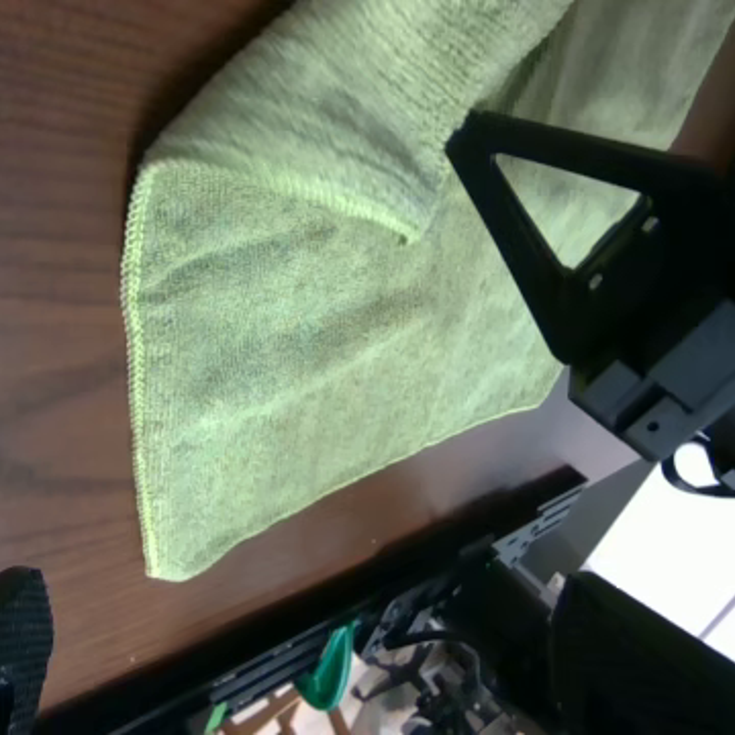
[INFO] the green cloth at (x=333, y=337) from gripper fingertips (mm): 171
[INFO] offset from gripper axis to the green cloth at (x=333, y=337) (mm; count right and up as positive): [15, -31]
